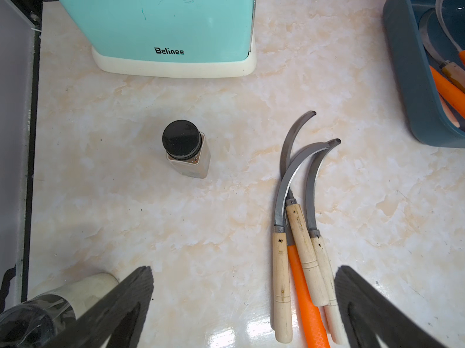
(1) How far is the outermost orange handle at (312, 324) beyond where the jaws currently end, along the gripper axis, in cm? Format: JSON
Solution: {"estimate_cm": 8.1}
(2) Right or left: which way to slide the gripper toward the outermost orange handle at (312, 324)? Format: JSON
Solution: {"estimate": "right"}
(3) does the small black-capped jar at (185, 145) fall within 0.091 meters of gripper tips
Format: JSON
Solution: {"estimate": false}
